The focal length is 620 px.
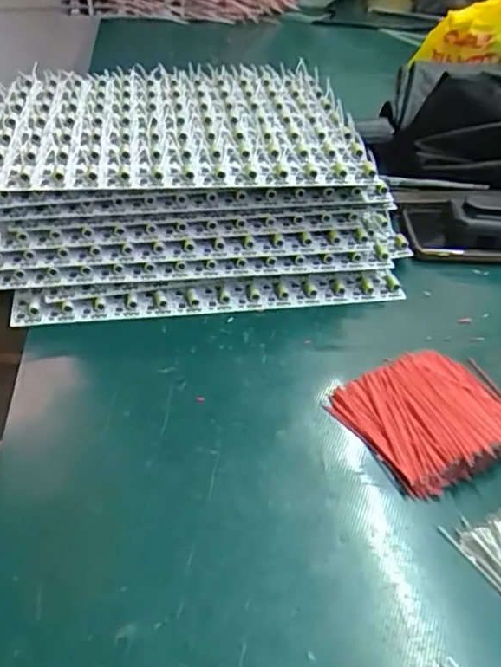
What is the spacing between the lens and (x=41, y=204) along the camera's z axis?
0.438 metres

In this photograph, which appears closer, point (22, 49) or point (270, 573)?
point (270, 573)

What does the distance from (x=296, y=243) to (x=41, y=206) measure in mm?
186

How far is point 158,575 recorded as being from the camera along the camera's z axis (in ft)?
0.951

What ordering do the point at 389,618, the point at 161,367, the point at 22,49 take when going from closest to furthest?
1. the point at 389,618
2. the point at 161,367
3. the point at 22,49

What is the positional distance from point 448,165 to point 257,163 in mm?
215

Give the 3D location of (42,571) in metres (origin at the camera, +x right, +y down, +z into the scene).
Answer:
(-0.099, 0.113, 0.288)

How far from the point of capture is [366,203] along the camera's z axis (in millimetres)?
480

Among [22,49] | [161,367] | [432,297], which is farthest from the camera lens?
[22,49]

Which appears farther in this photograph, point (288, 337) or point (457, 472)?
point (288, 337)

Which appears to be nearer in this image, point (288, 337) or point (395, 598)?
point (395, 598)

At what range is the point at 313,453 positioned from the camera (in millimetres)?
356

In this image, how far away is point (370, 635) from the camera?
0.894 feet

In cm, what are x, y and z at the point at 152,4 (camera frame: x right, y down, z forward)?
(-15.7, -52.7, 102.5)

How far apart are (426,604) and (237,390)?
170mm

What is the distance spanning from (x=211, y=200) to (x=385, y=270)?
0.471 feet

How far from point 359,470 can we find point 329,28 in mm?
896

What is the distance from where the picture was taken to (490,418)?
0.360 metres

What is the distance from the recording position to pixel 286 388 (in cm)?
40.3

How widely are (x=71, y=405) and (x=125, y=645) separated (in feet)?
0.519

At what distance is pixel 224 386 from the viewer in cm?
39.7

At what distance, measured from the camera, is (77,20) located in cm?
106.1

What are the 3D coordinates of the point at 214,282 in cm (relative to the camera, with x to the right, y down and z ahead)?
(-2.7, -3.8, 46.6)
